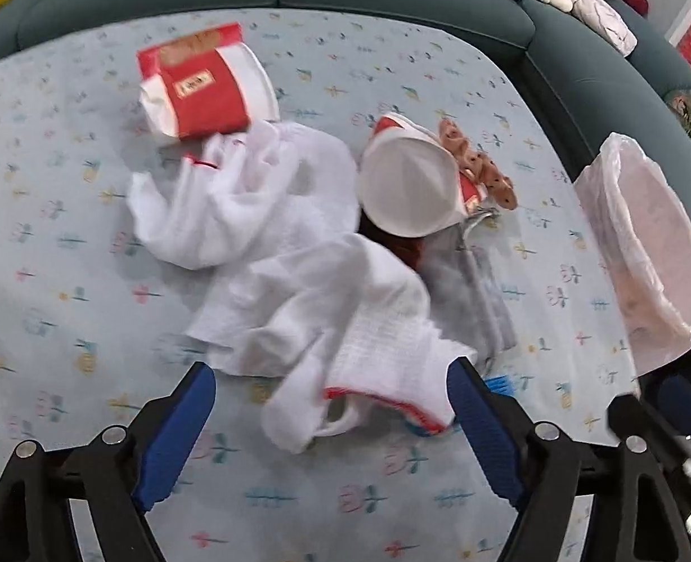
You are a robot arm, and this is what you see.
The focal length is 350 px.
(1) Estimate how far from the lens pixel (157, 130) is. Measure in inches. Digits only.
Solution: 7.1
(2) Work out how far pixel (319, 393) is from pixel (282, 154). Measure in inches. Digits only.
Solution: 5.2
(3) In terms of depth, which comes first from the camera: pixel (319, 393) or pixel (179, 309)?
Solution: pixel (319, 393)
(4) What depth would a depth sensor at the camera report for pixel (601, 91)? Measure in inches. Digits only.
Solution: 21.6
(5) I want to know how far pixel (99, 281) is from the camera. Measure in inches. Digits only.
Solution: 6.4
(6) Tell me: pixel (282, 154) or pixel (429, 42), which is nearer the camera?
Solution: pixel (282, 154)
(7) Give the 3D distance separating pixel (99, 281) and pixel (601, 91). Measure in inches. Digits only.
Solution: 37.2
(8) Tell me the distance between pixel (179, 309) and pixel (429, 42). Measure in inches. Digits only.
Solution: 15.6
